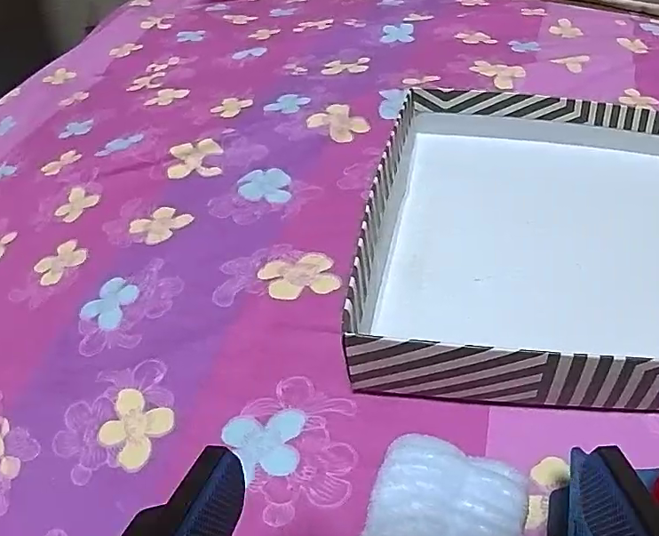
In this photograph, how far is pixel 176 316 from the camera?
0.28 meters

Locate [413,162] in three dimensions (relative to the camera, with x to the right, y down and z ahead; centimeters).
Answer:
(5.4, -7.0, 35.4)

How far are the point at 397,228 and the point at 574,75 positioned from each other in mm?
271

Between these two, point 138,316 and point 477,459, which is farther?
point 138,316

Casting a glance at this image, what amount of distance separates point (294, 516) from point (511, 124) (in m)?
0.29

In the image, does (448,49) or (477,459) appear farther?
(448,49)

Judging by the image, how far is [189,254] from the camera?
31.6cm

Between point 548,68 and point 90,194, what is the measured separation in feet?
1.31

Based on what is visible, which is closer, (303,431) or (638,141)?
(303,431)

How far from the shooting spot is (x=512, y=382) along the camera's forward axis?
0.665ft

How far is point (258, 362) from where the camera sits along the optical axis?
25.0cm

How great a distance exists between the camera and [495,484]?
0.15 meters

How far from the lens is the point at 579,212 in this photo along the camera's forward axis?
30.0 cm

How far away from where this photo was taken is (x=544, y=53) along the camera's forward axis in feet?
1.65

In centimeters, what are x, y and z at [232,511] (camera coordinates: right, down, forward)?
(-2.1, 4.8, 10.1)

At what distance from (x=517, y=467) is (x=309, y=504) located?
0.08m

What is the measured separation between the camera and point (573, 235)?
0.28m

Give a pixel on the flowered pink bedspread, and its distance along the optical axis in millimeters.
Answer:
[75,264], 328 millimeters
